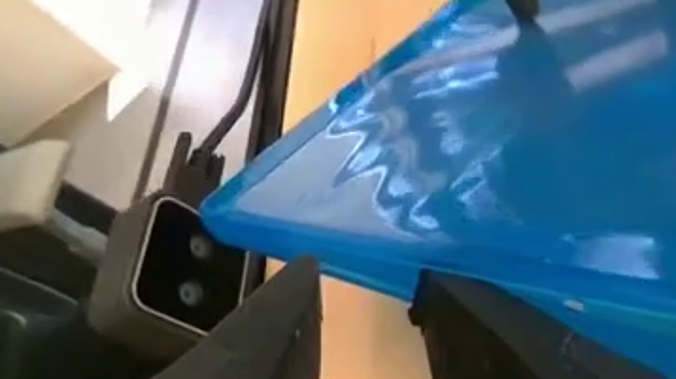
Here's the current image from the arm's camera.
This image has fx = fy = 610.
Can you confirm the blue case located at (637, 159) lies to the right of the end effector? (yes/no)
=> yes
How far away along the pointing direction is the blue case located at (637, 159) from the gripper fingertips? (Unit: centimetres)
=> 0.8
